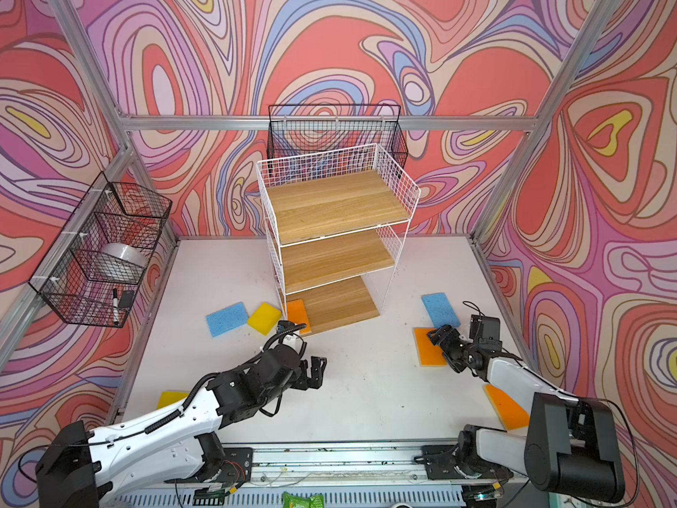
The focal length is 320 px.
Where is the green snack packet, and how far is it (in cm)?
(315, 504), 68.8 cm
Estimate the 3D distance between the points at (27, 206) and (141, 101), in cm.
43.5
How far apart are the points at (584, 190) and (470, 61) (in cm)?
43.8
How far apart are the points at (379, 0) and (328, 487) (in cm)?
113.8
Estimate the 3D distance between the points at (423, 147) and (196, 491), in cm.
112.1
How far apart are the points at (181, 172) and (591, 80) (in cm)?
115.9
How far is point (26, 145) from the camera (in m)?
0.630
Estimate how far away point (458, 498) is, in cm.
71.0
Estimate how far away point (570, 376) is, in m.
0.838
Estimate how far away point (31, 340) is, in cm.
64.0
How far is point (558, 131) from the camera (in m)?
0.884
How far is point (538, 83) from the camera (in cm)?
85.9
